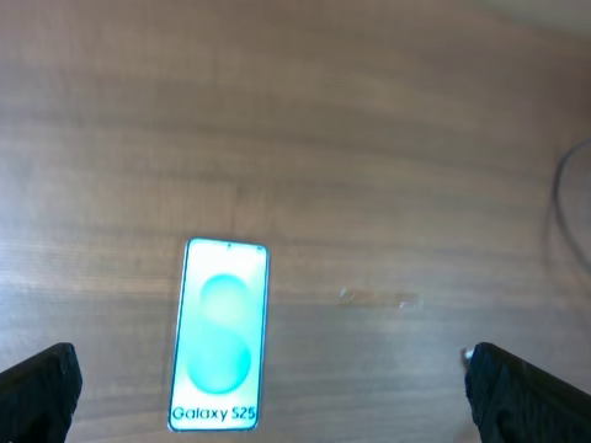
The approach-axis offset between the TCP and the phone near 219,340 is 0.177 m.
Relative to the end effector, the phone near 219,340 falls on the left.
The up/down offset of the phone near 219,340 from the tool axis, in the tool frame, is 0.155 m down.
